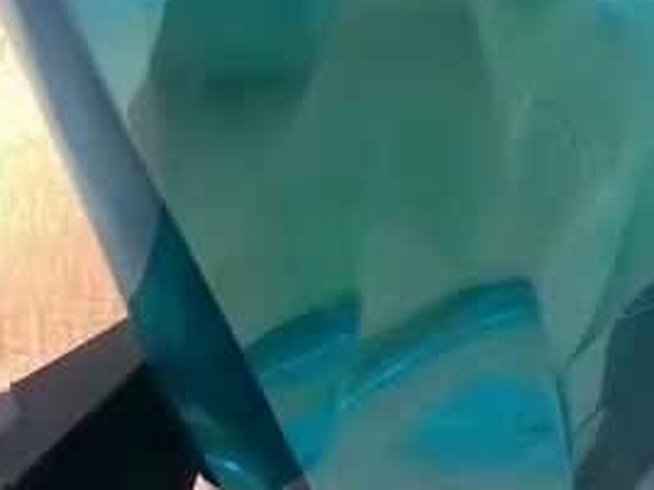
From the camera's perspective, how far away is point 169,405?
3.48 inches

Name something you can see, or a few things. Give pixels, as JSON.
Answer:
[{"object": "tumbler", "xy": [547, 115]}]

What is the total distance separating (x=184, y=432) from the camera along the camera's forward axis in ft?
0.303

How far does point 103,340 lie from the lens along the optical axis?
9.0 cm

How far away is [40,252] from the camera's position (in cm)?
25.5

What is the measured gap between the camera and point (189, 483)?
0.315ft

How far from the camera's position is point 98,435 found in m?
0.074
